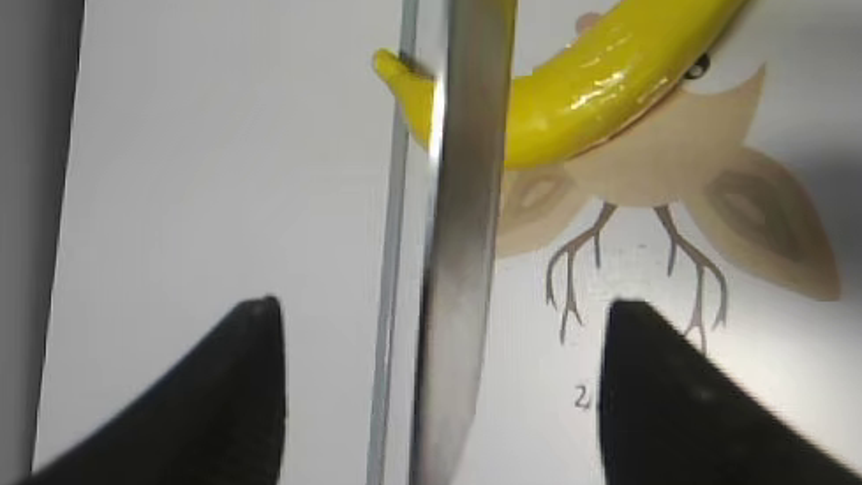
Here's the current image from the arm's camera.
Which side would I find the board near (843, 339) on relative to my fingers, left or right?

Right.

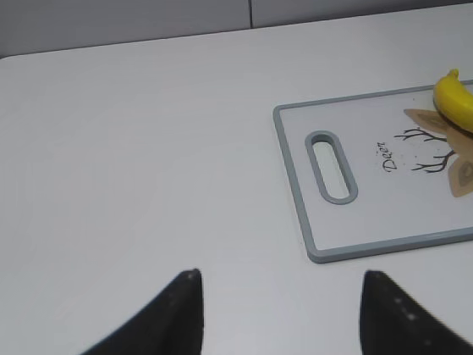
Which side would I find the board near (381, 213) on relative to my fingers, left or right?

Right.

